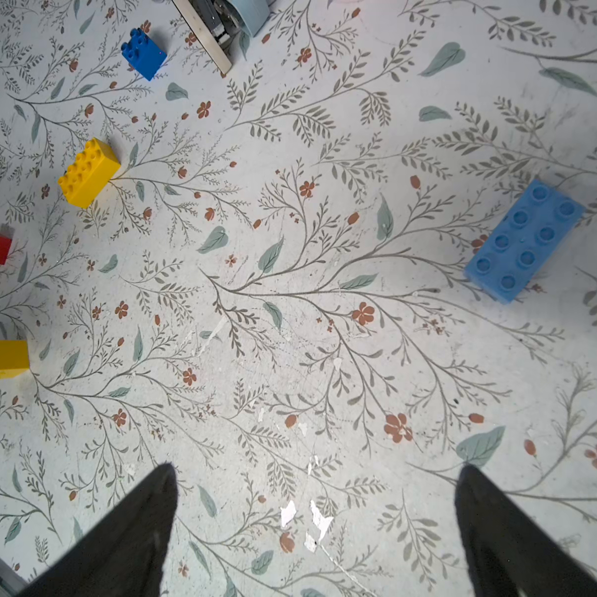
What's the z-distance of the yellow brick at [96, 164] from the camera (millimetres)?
343 mm

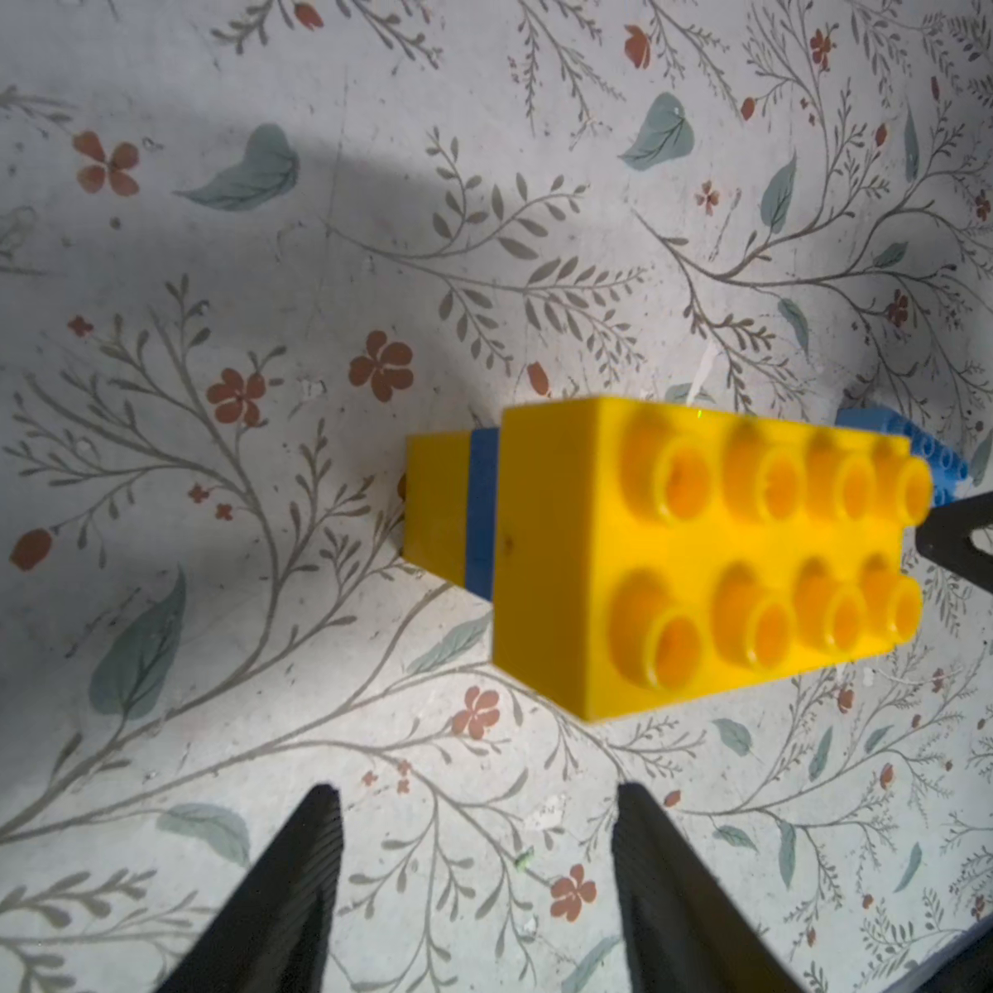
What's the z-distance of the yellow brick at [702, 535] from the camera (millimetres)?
61 mm

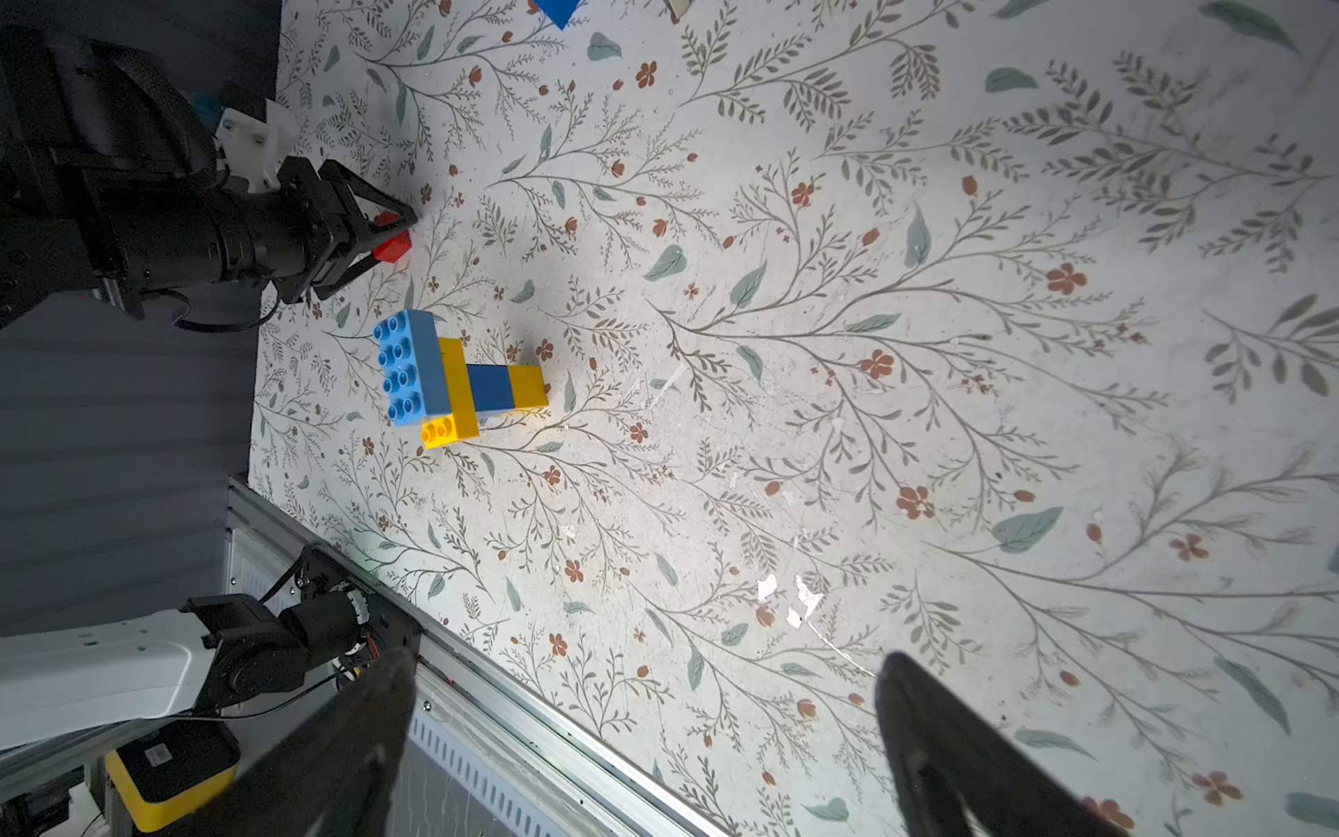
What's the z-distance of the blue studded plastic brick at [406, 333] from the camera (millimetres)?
288 mm

